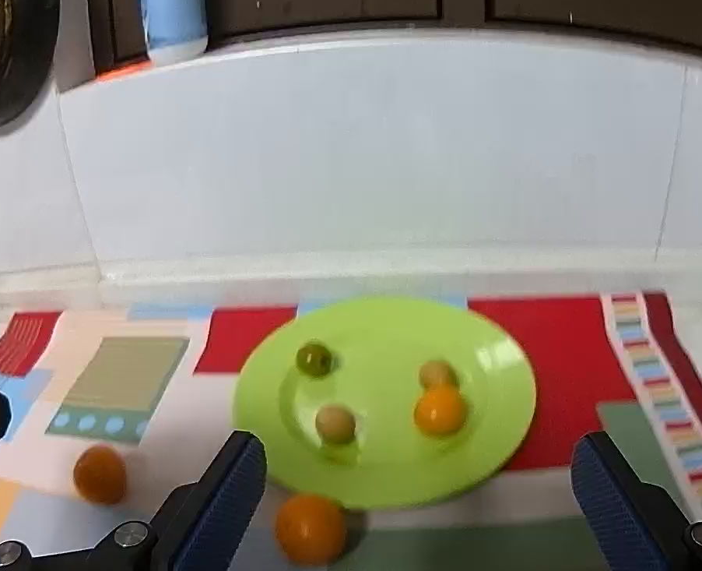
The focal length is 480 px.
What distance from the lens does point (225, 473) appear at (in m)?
0.094

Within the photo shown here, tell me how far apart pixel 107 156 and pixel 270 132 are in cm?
17.1

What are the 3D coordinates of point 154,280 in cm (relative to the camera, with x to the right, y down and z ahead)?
(-20.4, -0.7, 46.7)

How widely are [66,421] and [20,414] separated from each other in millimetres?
65

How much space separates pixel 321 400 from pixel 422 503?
123 millimetres

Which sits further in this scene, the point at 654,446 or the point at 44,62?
the point at 44,62

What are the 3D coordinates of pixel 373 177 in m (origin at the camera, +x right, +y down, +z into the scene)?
(0.018, -0.093, 0.404)

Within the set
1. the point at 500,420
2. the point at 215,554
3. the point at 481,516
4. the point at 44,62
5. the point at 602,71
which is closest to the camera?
the point at 215,554

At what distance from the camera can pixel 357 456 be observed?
11.85 inches

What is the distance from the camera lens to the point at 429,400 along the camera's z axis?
11.90 inches

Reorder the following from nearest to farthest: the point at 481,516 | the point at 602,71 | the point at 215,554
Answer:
the point at 215,554 → the point at 481,516 → the point at 602,71

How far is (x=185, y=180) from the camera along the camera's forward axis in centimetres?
42.0

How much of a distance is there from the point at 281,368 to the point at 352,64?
24.8 cm

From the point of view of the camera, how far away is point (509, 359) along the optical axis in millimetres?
346

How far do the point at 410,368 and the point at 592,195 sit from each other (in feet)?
0.745

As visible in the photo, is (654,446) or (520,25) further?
(520,25)

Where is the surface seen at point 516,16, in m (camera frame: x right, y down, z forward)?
(0.143, -0.250, 0.372)

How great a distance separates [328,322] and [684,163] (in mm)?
364

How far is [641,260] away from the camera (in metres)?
0.406

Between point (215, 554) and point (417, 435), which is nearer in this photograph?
point (215, 554)

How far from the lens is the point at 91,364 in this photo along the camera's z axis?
1.374ft

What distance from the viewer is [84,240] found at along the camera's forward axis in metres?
0.463

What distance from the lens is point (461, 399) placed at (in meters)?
0.302
